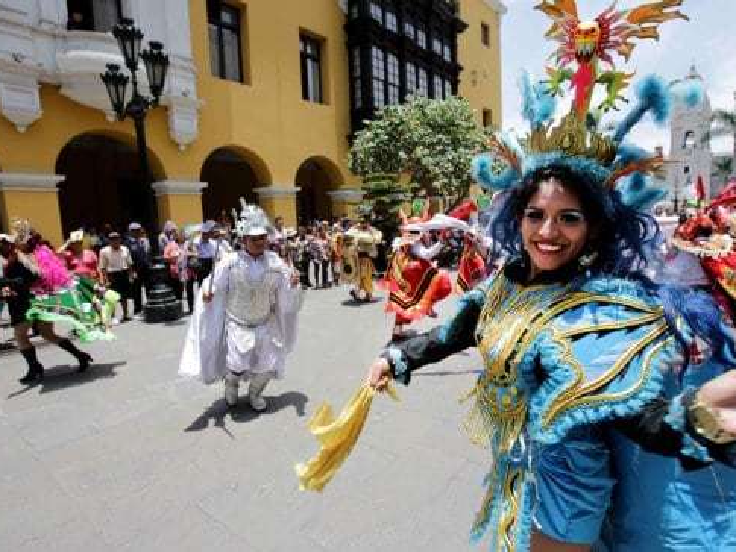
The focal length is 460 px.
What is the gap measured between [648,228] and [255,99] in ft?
55.7

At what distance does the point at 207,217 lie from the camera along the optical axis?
2192 cm

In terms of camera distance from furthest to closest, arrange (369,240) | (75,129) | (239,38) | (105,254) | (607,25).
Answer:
(239,38) → (75,129) → (369,240) → (105,254) → (607,25)

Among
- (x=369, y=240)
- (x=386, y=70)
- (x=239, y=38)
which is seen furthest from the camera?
(x=386, y=70)

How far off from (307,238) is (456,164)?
7249 mm

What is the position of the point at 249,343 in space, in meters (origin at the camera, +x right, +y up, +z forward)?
(-1.13, -0.65, 4.49)

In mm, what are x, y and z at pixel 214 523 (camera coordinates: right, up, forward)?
(-945, -1538, 2920)

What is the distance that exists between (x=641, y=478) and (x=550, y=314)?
1.89 ft

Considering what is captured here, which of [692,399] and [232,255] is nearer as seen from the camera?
[692,399]

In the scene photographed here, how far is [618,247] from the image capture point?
154 cm

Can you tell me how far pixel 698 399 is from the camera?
992 millimetres

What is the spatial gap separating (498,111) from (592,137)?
3362 centimetres

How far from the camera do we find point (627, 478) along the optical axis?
1.39 m

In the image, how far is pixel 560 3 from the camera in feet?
5.56

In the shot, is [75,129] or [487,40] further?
[487,40]

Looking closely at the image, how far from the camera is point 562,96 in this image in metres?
1.67

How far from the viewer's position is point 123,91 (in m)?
9.30

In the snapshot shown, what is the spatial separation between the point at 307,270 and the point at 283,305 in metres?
8.14

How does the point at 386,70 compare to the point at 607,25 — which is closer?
the point at 607,25

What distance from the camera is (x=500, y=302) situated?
1.71 m

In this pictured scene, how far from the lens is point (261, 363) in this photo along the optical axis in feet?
15.0

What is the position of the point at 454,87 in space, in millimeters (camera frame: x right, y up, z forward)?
(4876, 10613, 25562)

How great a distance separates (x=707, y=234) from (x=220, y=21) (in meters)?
16.2
